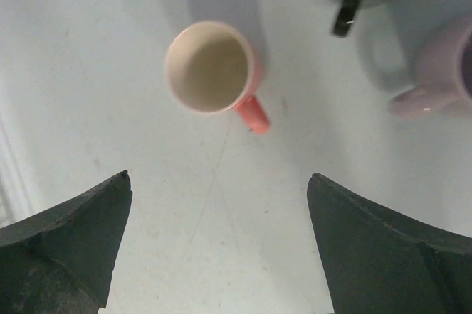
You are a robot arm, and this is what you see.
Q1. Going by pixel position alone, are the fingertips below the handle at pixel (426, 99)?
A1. yep

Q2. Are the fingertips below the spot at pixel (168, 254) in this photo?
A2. nope

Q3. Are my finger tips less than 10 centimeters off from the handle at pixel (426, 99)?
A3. nope

